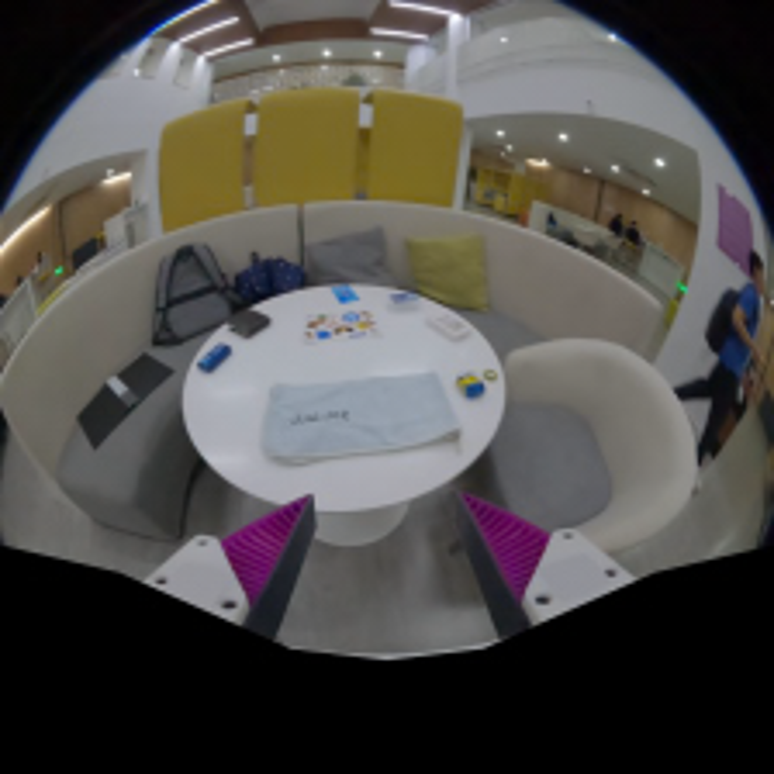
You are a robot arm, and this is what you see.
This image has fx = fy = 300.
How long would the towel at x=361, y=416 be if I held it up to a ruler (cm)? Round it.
38 cm

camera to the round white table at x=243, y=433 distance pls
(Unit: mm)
545 mm

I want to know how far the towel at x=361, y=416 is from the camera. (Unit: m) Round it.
0.59 m

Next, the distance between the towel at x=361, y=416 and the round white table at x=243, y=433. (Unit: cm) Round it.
24 cm

